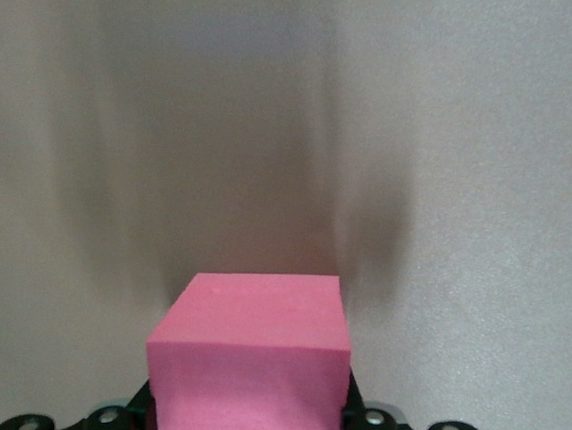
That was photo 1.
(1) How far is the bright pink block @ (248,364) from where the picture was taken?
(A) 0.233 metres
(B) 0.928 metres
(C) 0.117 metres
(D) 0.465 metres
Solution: C
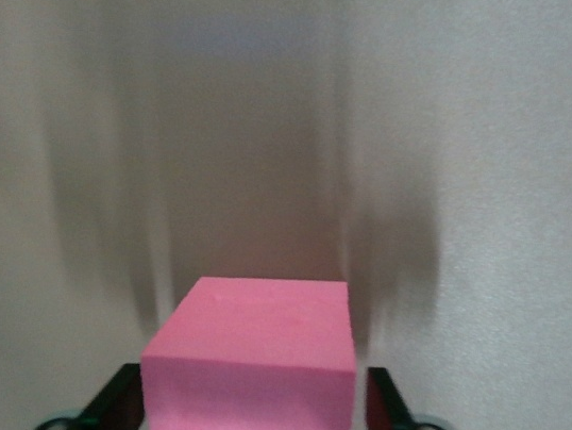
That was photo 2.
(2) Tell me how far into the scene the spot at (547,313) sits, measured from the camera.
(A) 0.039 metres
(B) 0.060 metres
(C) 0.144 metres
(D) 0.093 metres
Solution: C
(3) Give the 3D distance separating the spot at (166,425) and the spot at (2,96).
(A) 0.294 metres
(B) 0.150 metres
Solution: B
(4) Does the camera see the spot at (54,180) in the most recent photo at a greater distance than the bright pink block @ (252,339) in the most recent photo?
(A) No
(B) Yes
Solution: B
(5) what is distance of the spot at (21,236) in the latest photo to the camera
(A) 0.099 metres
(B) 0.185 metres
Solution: B
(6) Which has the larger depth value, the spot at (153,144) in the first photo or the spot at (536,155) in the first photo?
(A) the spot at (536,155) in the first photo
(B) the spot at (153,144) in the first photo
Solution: B
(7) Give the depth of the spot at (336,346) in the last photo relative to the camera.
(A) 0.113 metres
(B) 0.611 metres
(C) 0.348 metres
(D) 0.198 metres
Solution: A
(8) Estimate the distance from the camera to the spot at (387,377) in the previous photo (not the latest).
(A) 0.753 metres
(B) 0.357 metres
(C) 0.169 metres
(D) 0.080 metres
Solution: C
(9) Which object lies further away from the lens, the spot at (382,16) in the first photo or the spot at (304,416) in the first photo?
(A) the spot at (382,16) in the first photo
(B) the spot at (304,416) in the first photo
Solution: A
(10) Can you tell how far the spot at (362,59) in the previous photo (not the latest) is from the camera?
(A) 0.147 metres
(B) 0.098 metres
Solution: A
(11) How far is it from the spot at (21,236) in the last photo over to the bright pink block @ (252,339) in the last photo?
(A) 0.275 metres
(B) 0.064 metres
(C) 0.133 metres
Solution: C
